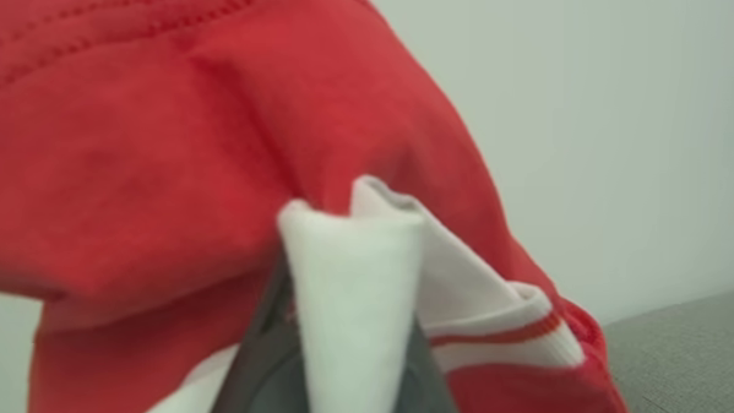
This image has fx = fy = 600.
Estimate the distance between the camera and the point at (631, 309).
Roughly 764 mm

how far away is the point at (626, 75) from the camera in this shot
Roughly 669 mm

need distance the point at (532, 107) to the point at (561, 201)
Roughly 118 mm

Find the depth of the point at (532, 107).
Roughly 640 mm

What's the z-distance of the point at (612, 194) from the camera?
Roughly 706 mm

